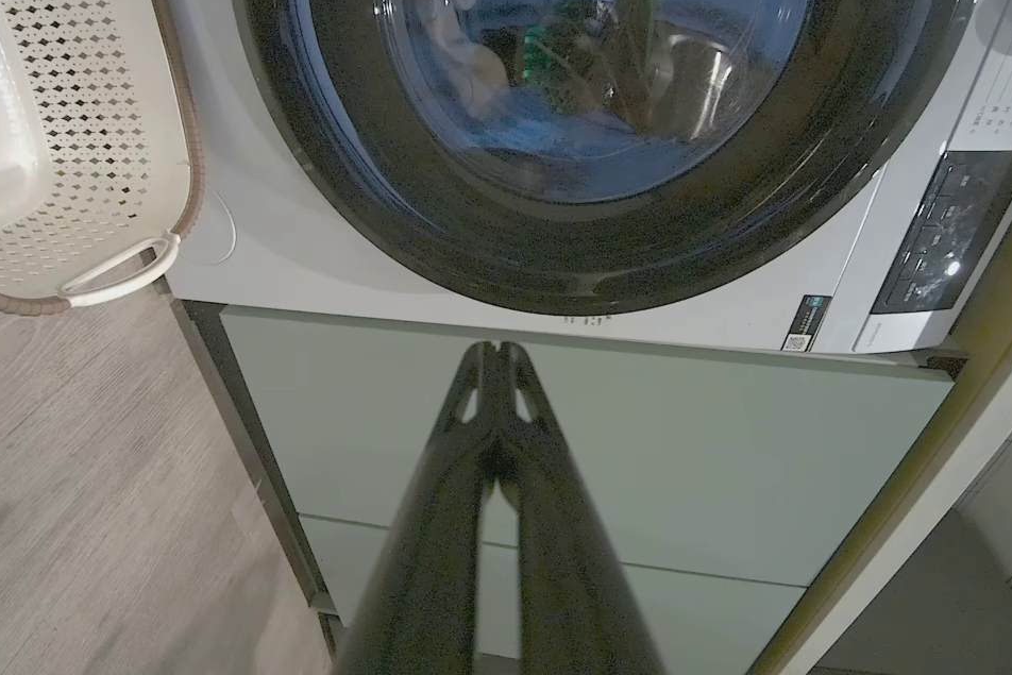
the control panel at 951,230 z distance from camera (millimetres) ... 409
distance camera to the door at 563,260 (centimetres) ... 43.8
